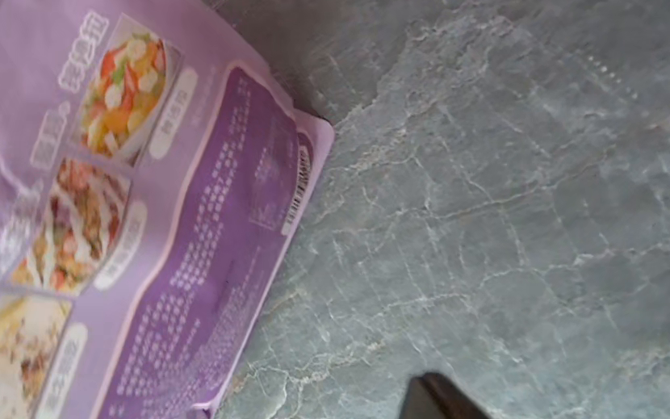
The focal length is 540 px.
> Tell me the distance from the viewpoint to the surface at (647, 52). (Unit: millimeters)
About 274 mm
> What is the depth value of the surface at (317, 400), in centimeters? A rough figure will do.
About 33 cm
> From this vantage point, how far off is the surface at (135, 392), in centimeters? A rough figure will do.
About 20 cm
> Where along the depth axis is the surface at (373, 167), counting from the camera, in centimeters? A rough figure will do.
About 31 cm
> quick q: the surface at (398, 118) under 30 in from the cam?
Yes
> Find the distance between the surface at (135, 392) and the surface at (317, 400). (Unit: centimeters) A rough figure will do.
About 14 cm
